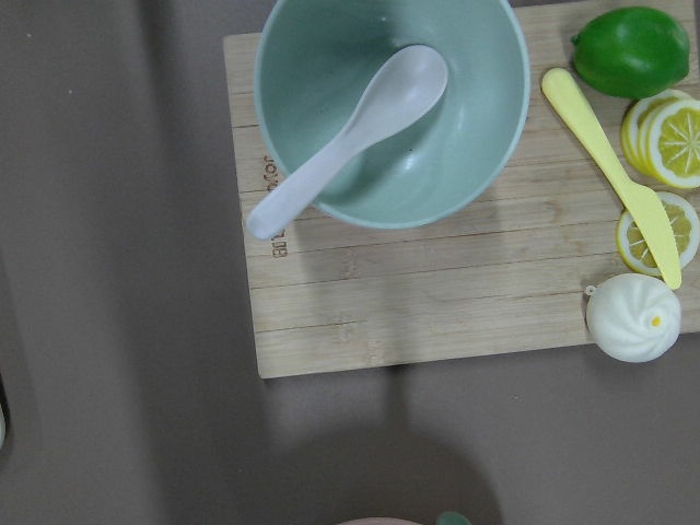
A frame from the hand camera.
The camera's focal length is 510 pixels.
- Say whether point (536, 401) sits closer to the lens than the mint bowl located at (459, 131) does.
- no
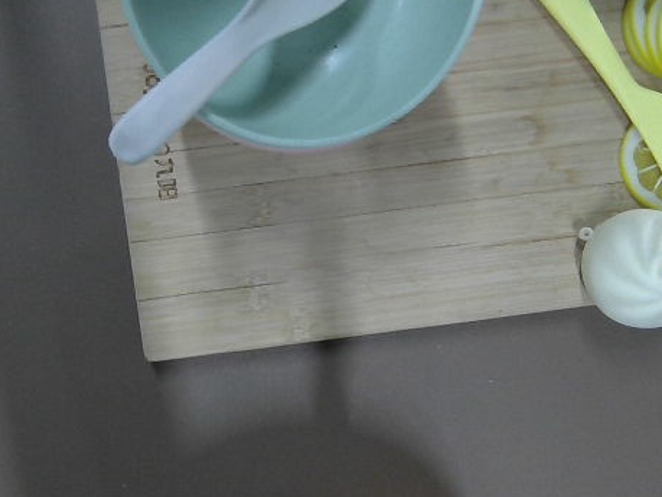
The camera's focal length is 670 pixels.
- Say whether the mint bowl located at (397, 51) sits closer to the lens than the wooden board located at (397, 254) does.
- yes
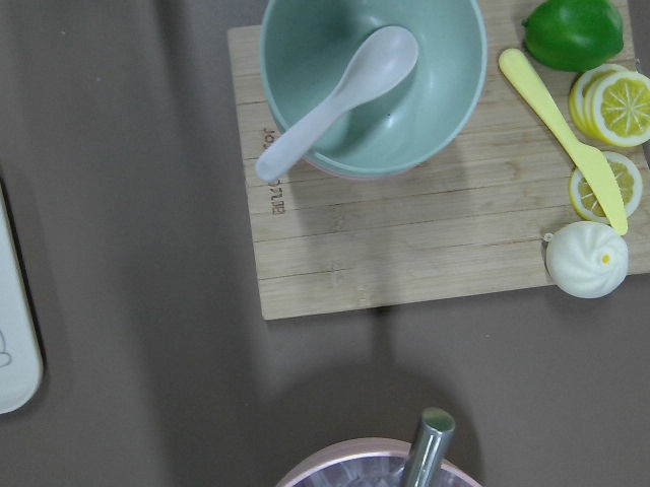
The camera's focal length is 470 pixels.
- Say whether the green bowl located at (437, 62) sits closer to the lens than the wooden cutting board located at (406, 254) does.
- yes
